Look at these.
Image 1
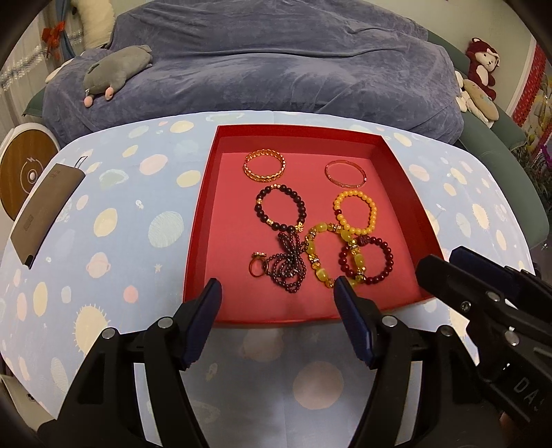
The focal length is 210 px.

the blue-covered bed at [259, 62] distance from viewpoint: 700 mm.
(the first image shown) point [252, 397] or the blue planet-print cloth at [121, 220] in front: Point [252, 397].
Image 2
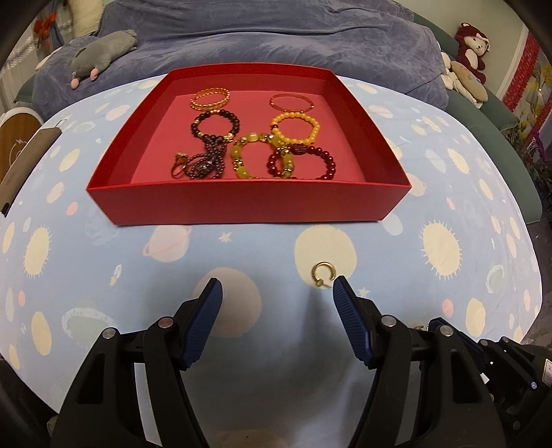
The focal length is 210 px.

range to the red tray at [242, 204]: 138 mm.
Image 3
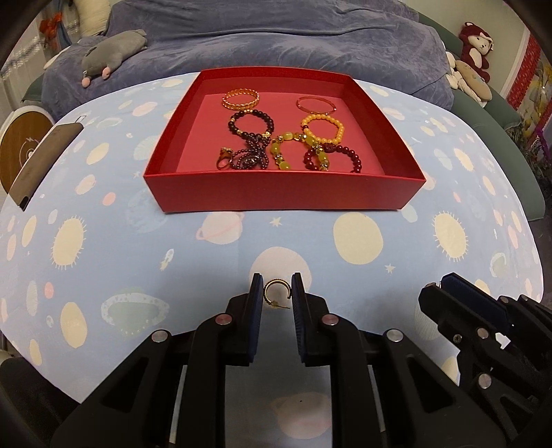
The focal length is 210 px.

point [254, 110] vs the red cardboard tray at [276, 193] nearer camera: The red cardboard tray at [276, 193].
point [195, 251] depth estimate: 164 mm.
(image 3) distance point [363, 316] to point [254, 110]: 272 mm.
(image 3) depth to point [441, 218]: 204 mm.
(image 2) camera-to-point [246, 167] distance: 192 mm.
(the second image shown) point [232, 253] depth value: 150 mm.
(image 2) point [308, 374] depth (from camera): 112 mm.
